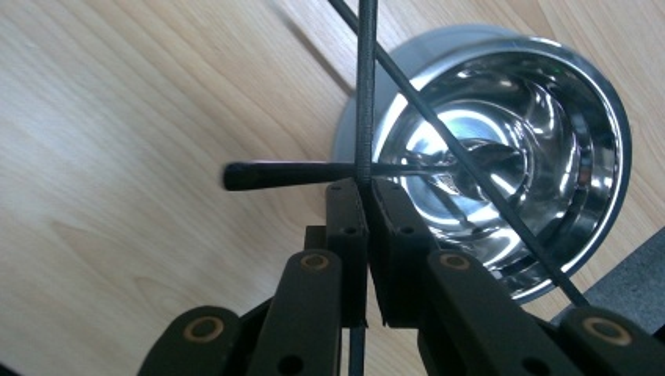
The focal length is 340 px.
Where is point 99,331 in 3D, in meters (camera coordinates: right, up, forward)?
(-0.149, -0.092, 0.218)

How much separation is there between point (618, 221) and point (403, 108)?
19.6 cm

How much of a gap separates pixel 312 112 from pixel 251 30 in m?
0.054

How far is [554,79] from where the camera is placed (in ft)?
0.529

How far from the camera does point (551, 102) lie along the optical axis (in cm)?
17.3

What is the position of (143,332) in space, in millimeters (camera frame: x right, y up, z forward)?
(-123, -94, 221)

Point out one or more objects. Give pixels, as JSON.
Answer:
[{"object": "thin black rod", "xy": [364, 86]}]

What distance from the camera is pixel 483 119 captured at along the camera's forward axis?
19.5 centimetres

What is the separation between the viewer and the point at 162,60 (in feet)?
0.594

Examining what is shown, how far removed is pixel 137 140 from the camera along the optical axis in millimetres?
190

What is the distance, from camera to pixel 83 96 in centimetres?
18.2

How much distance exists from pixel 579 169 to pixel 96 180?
26.8cm

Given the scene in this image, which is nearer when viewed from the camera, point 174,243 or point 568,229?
point 568,229

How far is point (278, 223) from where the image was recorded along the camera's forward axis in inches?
8.27

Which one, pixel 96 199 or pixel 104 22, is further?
pixel 96 199

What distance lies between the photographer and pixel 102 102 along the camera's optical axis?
7.23 inches

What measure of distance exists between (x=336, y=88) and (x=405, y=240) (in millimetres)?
136
